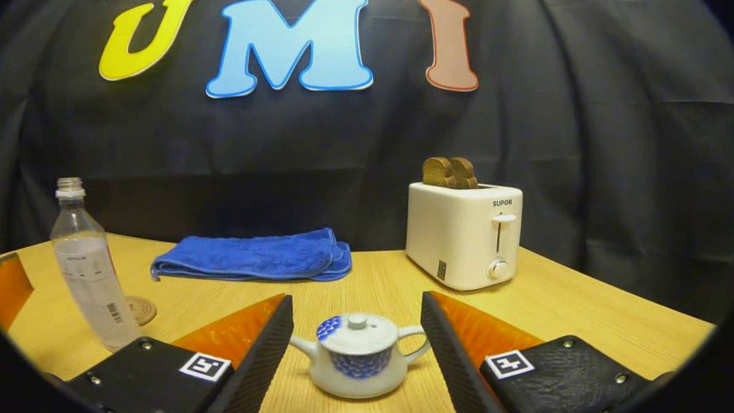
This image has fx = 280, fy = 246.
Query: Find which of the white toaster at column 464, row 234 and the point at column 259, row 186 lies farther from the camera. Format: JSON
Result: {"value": "point at column 259, row 186"}
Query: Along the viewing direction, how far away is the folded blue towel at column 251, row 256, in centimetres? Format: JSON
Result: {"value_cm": 43.8}
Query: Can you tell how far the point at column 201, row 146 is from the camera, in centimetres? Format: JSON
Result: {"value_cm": 47.8}
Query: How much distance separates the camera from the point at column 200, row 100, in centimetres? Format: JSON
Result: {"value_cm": 45.2}
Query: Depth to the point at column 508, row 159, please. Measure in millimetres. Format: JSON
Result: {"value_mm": 599}
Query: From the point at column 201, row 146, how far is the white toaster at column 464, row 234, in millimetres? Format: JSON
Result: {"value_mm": 520}
